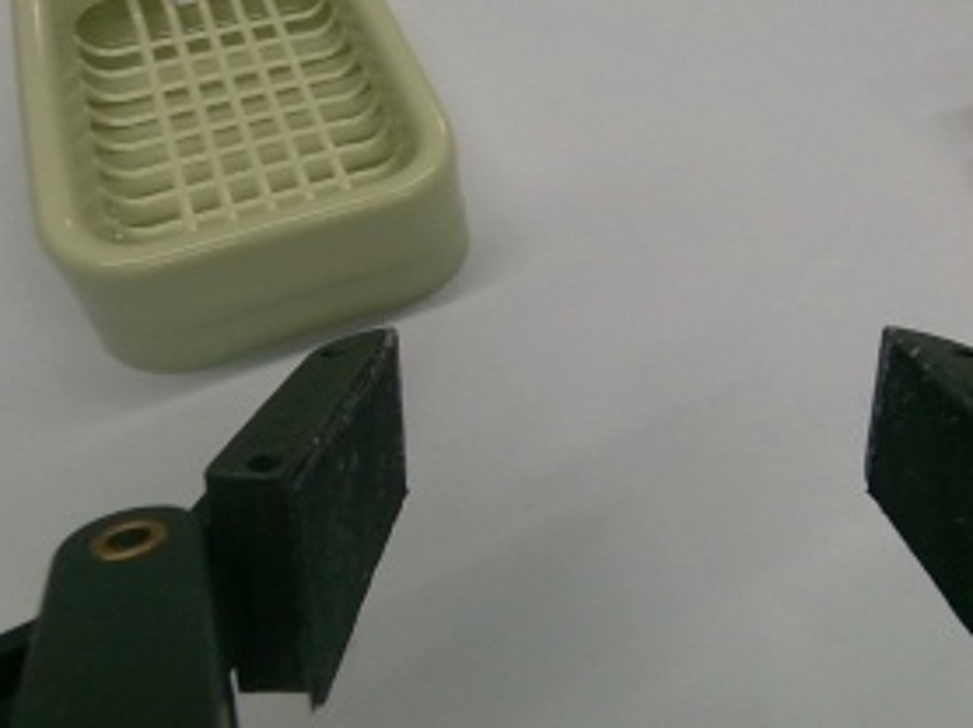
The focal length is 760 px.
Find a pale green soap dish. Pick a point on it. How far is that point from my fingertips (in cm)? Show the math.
Where the fingertips would meet: at (621, 386), depth: about 11.4 cm
Pale green soap dish: at (239, 138), depth: about 19.2 cm
Forward = object depth - fingertip depth = 19.2 - 11.4 = 7.8 cm
Right of the fingertips: about -9.0 cm
Down from the fingertips: about -5.8 cm
Distance = sqrt(forward^2 + right^2 + down^2) = sqrt(7.8^2 + (-9.0)^2 + (-5.8)^2) = 13.2 cm
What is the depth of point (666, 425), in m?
0.166
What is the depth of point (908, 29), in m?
0.256
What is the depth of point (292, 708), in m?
0.131
